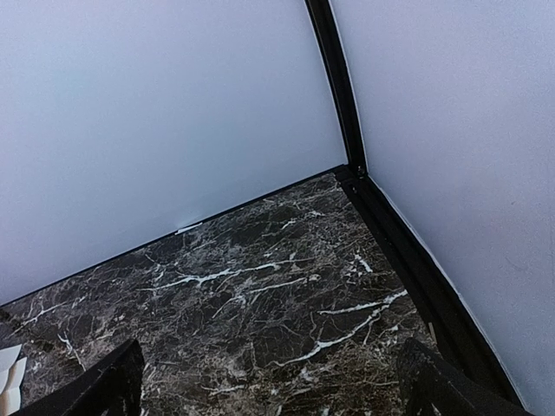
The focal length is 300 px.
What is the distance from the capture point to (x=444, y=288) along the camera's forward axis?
12.98 inches

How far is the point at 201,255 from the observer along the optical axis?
20.43 inches

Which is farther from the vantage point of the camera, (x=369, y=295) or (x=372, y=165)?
(x=372, y=165)

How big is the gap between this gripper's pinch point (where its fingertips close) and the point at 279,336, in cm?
28.6

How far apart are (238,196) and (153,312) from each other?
28.2 cm

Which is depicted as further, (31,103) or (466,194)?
(31,103)

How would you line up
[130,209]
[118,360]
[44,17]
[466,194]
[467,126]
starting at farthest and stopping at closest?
1. [130,209]
2. [44,17]
3. [466,194]
4. [467,126]
5. [118,360]

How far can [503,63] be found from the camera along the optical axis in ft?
0.472

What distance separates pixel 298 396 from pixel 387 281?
18.3 cm

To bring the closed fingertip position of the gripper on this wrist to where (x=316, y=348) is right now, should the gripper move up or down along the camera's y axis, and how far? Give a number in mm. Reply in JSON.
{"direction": "down", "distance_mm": 116}

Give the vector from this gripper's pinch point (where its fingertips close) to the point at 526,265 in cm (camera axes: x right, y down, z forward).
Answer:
(22.0, -0.3, 9.1)

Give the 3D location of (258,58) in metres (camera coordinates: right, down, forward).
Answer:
(-0.018, -0.251, 0.455)

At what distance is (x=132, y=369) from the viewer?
84 millimetres

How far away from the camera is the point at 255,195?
1.999 feet

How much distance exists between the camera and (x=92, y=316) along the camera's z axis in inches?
19.24

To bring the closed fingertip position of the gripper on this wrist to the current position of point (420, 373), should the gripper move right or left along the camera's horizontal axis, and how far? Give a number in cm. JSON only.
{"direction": "right", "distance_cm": 4.8}

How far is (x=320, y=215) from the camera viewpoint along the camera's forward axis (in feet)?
1.618

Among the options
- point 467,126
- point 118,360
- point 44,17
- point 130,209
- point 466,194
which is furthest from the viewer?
point 130,209

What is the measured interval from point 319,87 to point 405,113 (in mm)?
214

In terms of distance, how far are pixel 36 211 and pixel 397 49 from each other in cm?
73.5

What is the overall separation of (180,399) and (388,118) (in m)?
0.477

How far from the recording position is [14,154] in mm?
446

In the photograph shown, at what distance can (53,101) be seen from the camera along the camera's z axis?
0.415 meters

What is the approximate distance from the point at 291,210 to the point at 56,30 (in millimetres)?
528

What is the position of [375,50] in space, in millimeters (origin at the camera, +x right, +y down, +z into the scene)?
(137, -206, 334)

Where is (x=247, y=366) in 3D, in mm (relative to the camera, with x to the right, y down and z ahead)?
(-27, 198, 338)

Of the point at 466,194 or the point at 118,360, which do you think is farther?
the point at 466,194
